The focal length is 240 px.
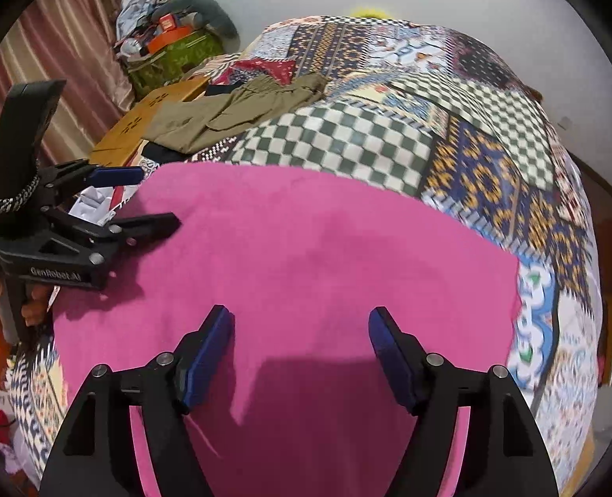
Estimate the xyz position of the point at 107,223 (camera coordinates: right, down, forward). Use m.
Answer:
(-0.125, -0.016, 0.115)

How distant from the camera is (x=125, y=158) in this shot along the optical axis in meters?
0.45

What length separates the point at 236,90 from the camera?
37.2 centimetres

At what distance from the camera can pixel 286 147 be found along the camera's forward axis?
0.22 meters

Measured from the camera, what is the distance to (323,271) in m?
0.14

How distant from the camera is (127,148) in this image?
0.47 meters

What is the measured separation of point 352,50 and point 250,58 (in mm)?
254

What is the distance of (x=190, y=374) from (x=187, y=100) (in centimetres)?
74.6

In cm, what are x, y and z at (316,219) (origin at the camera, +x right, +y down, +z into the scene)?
(0.7, -1.8, 15.2)

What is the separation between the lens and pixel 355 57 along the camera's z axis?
1.348 ft

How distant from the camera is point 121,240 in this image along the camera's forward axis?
119mm

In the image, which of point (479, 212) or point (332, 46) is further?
point (332, 46)

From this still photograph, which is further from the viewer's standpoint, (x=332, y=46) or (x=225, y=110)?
(x=332, y=46)

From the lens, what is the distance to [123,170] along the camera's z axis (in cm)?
16.9

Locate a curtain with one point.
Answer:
[69,49]

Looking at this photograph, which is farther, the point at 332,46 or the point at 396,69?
the point at 332,46

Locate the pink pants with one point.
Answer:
(325,245)

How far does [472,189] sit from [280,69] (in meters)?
0.49

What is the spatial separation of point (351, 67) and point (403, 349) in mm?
541
